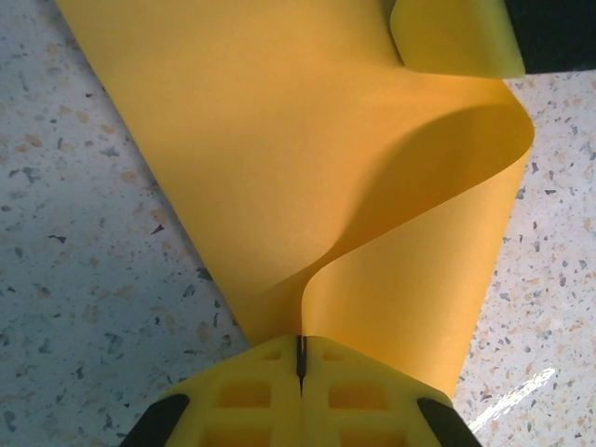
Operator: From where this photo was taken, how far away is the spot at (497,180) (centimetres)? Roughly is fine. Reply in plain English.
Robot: Looks like 11 cm.
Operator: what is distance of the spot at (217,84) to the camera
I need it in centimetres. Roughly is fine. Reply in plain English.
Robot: Maybe 9 cm.
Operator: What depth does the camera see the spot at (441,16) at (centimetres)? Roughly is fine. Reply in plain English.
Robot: It's about 7 cm away.
